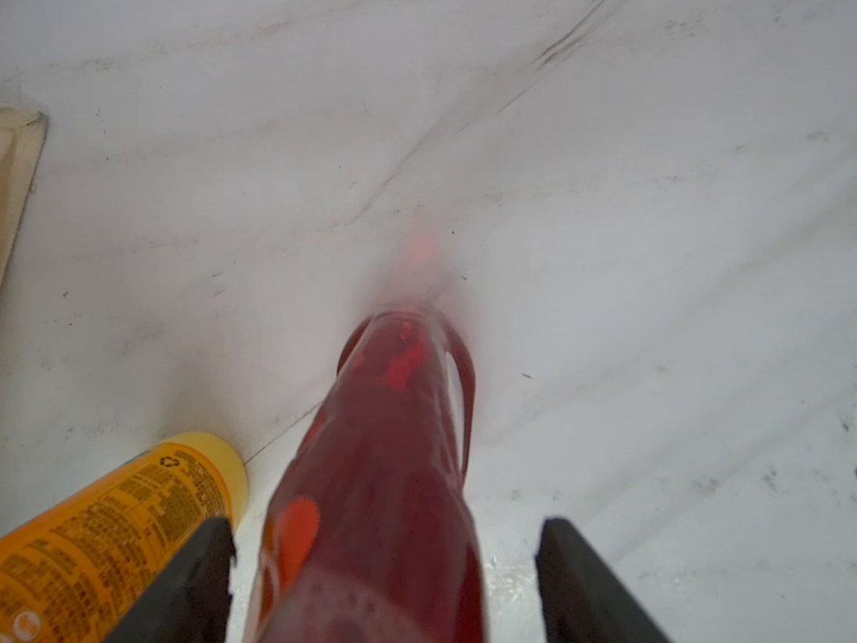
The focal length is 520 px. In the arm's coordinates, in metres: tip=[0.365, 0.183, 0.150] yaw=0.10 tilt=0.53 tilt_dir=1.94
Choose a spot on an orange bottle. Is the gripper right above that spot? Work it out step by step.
Orange bottle: pixel (73, 559)
Where the gripper would land: (386, 553)
Offset right in the image ≈ -0.093 m
Offset up in the image ≈ -0.027 m
Image right, in the arm's axes = (cos(yaw), sin(yaw)) = (cos(0.10), sin(0.10)) = (0.995, 0.100)
Image up, in the arm's axes = (-sin(yaw), cos(yaw)) = (-0.100, 0.995)
Move = offset right · image right + offset up · image up = -0.093 · (0.995, 0.100) + (-0.027) · (-0.100, 0.995) = (-0.090, -0.036) m
Target = tip + move = (0.365, 0.183) + (-0.090, -0.036) = (0.275, 0.147) m
Distance to move = √((-0.090)² + (-0.036)²) = 0.097 m
Lined up (within 0.02 m)? 0.097 ≥ 0.02, so no
